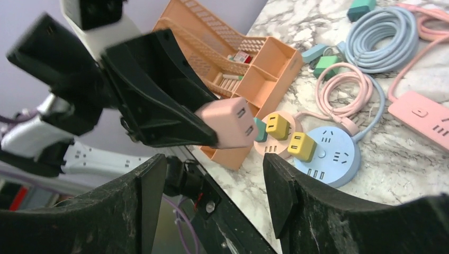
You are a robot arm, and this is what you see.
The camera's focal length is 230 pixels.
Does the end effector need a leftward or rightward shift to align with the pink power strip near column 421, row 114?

right

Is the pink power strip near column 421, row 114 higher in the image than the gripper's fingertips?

yes

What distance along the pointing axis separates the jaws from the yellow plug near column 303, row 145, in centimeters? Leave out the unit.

14.3

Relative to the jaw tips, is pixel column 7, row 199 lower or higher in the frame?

lower

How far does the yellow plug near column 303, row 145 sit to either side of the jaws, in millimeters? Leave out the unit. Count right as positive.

+138

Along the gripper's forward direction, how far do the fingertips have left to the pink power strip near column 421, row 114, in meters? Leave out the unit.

0.134

